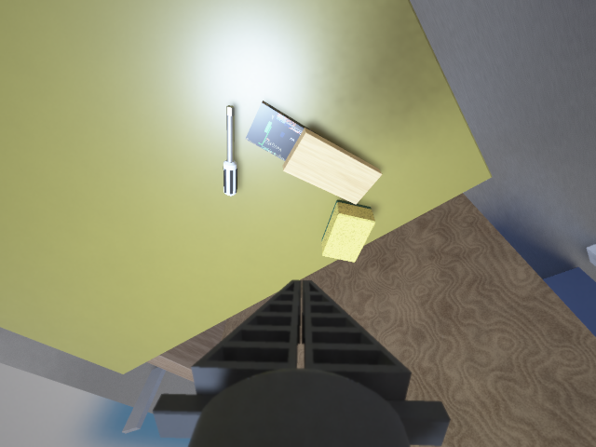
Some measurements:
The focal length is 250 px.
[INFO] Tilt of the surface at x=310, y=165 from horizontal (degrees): 9°
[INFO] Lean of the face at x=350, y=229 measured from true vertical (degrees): 90°
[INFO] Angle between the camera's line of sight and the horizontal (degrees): 53°
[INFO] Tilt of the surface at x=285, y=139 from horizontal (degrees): 0°
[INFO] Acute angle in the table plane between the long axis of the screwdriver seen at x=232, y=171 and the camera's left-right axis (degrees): 81°
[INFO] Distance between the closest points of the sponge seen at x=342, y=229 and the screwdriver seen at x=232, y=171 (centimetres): 15 centimeters
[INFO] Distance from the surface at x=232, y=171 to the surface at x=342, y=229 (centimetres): 18 centimeters
